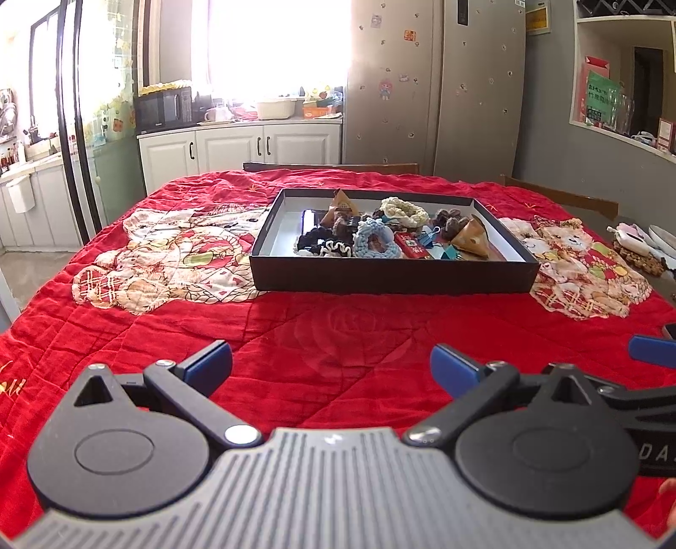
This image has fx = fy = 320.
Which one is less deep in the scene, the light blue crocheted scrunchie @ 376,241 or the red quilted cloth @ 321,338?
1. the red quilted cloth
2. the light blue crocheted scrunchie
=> 1.
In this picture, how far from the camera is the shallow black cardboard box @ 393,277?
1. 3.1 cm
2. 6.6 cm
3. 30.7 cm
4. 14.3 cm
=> 3.
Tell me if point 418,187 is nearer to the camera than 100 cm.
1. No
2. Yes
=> 2.
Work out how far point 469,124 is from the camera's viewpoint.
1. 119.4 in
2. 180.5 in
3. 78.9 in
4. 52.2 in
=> 4.
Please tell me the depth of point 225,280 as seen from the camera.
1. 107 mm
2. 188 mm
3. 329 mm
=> 3.
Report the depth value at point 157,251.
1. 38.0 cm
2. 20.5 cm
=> 1.
